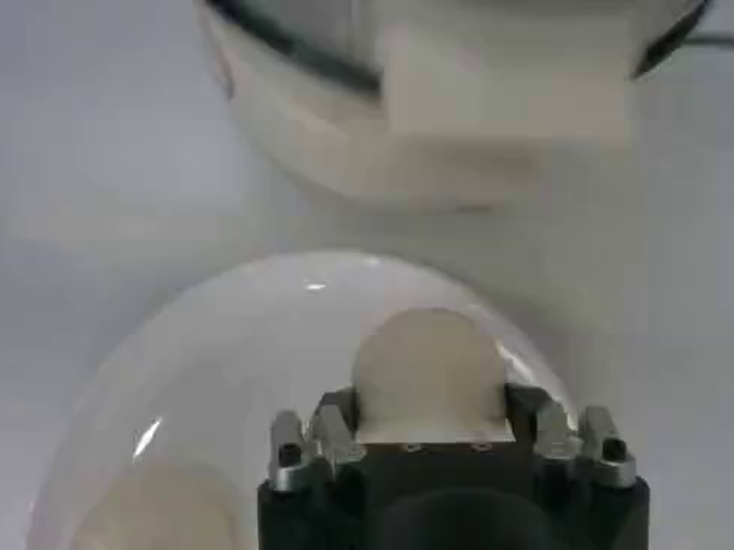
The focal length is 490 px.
the spot at (x=679, y=295) depth from viewpoint = 33.0cm
measured distance the spot at (x=91, y=75) to the spot at (x=219, y=395) = 23.4cm
depth at the spot at (x=437, y=479) = 12.0cm
lens-to-spot at (x=213, y=493) distance = 28.5cm
the spot at (x=535, y=53) z distance from camera = 14.2cm
camera depth of the spot at (x=468, y=335) = 20.3cm
range the spot at (x=535, y=53) to the spot at (x=468, y=335) = 11.0cm
